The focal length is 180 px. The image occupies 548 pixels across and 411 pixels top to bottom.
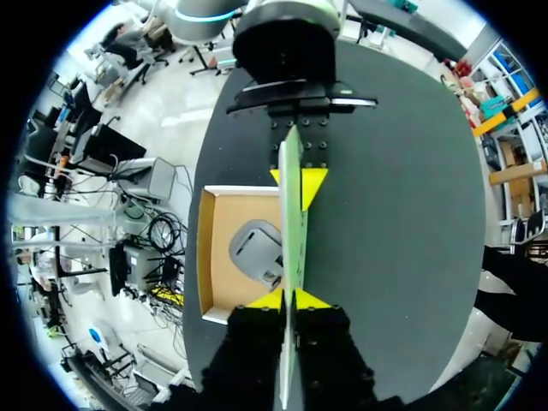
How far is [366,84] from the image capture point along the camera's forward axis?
0.941ft

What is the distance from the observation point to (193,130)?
1092mm

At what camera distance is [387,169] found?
27.1 cm

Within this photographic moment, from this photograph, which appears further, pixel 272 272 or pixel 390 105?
pixel 390 105

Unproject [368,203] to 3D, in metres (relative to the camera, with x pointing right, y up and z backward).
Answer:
(0.132, 0.026, -0.268)

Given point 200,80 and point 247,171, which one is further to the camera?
point 200,80

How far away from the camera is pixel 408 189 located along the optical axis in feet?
0.876

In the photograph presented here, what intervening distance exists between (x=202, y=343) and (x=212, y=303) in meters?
0.107

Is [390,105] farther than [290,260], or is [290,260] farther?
[390,105]

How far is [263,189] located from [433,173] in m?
0.339

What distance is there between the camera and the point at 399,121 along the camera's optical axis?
278 mm

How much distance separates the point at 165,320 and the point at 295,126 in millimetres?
1576

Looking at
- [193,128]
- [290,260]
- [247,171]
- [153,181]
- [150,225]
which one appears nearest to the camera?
[290,260]

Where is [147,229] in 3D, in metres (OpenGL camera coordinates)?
(-0.896, -0.062, -0.905)

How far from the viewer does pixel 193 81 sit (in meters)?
1.170

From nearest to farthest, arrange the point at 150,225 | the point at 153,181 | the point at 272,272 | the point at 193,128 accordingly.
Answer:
1. the point at 272,272
2. the point at 153,181
3. the point at 150,225
4. the point at 193,128

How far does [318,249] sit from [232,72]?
0.428m

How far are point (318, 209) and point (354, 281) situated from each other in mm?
128

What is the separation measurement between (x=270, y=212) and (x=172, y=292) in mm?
1093

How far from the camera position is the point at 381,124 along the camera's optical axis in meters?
0.278

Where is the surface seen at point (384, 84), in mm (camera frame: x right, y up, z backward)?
(233, 321, -287)

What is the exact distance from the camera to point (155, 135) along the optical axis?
112.5 cm

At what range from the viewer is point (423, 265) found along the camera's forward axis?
0.838 ft
